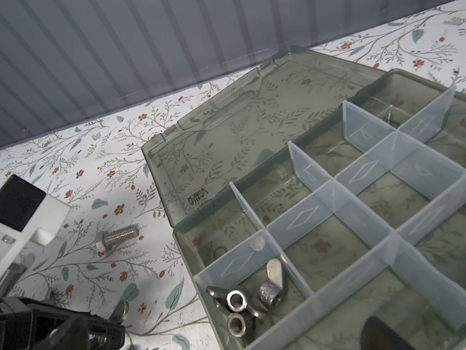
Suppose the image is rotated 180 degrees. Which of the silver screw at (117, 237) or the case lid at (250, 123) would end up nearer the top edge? the silver screw
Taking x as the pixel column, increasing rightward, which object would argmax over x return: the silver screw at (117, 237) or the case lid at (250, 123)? the case lid
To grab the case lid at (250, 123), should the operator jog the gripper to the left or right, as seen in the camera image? right
